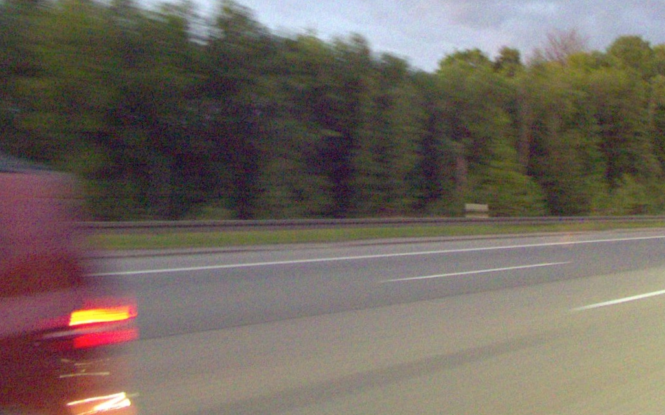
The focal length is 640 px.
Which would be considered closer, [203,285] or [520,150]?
[203,285]

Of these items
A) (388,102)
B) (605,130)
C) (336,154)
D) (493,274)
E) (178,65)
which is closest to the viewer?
(493,274)

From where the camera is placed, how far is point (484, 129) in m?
58.5

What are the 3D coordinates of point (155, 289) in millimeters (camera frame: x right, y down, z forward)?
(-2837, 1271, 10236)

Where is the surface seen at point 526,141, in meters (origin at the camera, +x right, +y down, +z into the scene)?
(17.25, -5.62, 57.50)

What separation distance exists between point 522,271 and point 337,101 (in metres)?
36.6

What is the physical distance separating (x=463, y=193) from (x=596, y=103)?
2890 centimetres

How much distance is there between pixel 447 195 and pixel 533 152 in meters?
15.8

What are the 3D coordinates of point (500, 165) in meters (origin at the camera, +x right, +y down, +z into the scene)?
(15.04, -3.66, 57.75)

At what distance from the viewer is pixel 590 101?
77.4 metres

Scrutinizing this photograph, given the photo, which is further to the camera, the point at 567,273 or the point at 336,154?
the point at 336,154

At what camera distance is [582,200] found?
201 ft

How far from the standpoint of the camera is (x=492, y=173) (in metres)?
58.5

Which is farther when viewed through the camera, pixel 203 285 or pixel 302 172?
pixel 302 172

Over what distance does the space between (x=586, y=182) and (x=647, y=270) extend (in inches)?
2019

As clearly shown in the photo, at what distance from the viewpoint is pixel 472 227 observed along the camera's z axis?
30.6m

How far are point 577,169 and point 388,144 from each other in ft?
65.7

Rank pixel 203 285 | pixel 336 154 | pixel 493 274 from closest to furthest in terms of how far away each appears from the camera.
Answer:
pixel 203 285 < pixel 493 274 < pixel 336 154

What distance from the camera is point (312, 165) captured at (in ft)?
168

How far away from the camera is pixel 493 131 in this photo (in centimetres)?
5823

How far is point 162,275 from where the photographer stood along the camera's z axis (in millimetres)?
12256

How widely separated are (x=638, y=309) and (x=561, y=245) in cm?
1270

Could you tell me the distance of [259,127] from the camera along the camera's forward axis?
46456 mm
